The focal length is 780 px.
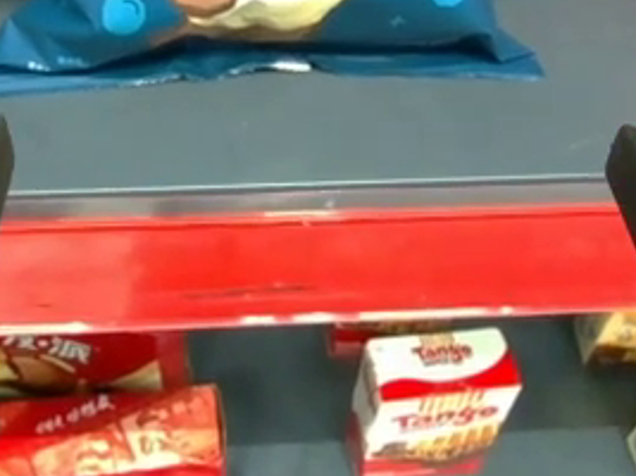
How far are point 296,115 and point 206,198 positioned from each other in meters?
0.05

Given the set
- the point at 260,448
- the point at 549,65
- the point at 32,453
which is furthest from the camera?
the point at 260,448

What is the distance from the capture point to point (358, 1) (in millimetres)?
264

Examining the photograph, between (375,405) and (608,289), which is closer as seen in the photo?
(608,289)

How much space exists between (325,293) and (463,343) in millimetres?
297

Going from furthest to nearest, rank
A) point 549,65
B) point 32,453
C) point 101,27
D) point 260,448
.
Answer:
point 260,448 → point 32,453 → point 549,65 → point 101,27

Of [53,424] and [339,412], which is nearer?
[53,424]

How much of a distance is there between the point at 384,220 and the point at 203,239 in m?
0.06

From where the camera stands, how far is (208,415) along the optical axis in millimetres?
527

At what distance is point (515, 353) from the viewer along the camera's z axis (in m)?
0.68

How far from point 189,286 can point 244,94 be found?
0.247 feet

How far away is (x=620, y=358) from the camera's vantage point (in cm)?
68.4

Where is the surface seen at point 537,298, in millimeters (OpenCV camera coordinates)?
(75, 20, 280)

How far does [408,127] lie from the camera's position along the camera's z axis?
0.916 feet

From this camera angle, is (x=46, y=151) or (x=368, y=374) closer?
(x=46, y=151)

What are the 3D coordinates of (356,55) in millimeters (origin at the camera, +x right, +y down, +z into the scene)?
(14, -71, 297)

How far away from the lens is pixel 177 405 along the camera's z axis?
0.53m

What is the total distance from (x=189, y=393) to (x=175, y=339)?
0.224 ft

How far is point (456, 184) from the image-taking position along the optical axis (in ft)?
0.86

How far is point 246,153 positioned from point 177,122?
0.094 feet

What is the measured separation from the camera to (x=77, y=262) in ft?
0.82

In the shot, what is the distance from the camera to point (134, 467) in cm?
50.6

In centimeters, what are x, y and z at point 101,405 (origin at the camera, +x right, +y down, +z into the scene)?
(-14.8, 11.3, 52.9)
